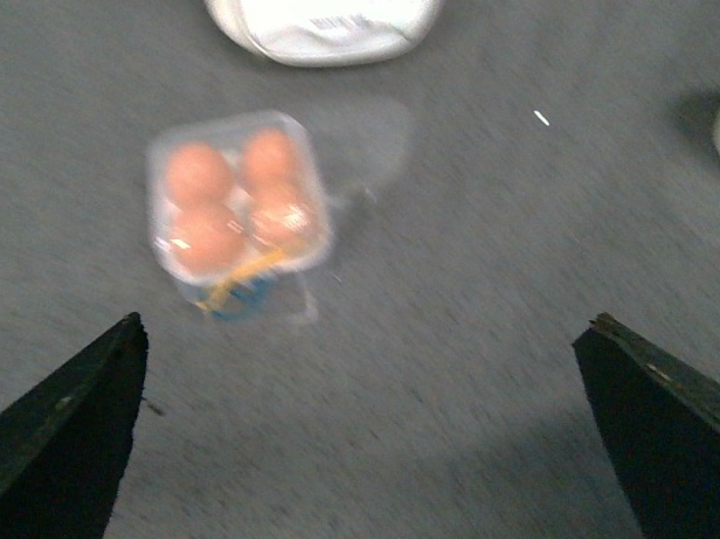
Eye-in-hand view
Lining my fingers up with the top egg near (271, 159) takes a sideways move of 0.033 m to the left.
The distance between the camera and the top egg near (271, 159) comes out to 0.341 m.
